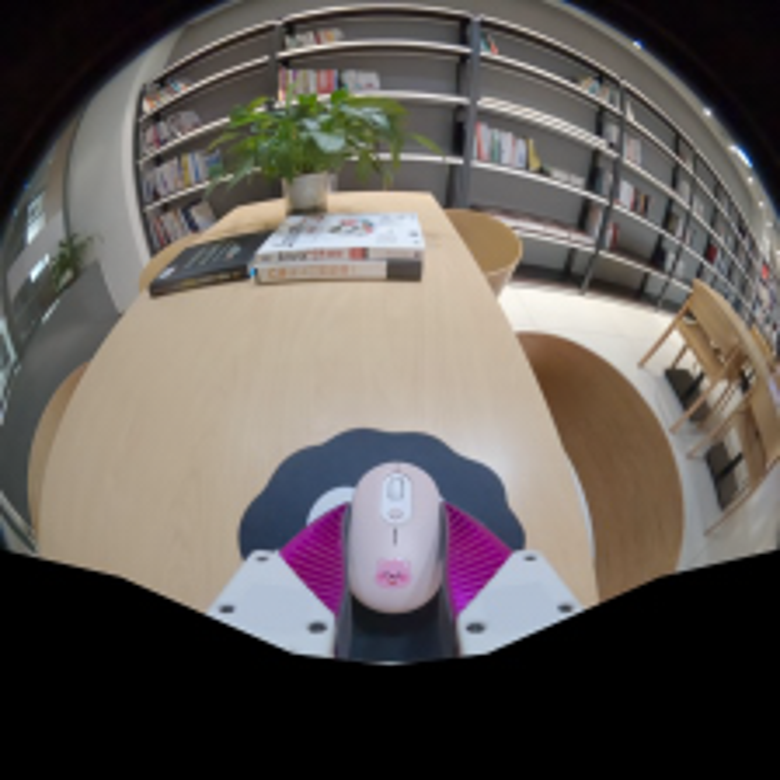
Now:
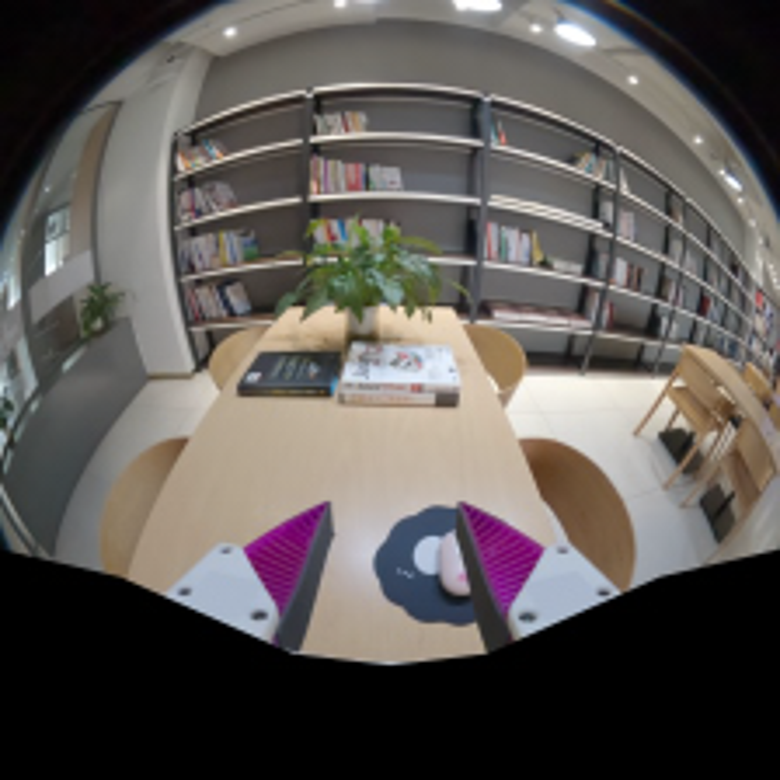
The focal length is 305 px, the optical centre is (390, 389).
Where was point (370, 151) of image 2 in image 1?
[345, 60]
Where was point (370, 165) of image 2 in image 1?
[344, 71]
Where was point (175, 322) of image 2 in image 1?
[141, 252]
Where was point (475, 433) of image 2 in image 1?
[445, 314]
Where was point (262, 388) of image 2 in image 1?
[172, 282]
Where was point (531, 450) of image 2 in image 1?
[534, 350]
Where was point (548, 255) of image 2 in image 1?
[546, 164]
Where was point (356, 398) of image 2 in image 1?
[276, 274]
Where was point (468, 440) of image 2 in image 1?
[432, 323]
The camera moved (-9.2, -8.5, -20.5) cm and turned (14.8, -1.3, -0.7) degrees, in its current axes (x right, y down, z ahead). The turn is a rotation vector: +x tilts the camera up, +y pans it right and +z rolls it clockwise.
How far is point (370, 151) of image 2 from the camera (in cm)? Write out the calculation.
In image 1: (345, 60)
Lens distortion: too large to triangulate
Depth ≈ 161.2 cm
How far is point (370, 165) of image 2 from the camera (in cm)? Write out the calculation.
In image 1: (344, 71)
Lens distortion: too large to triangulate
Depth ≈ 158.4 cm
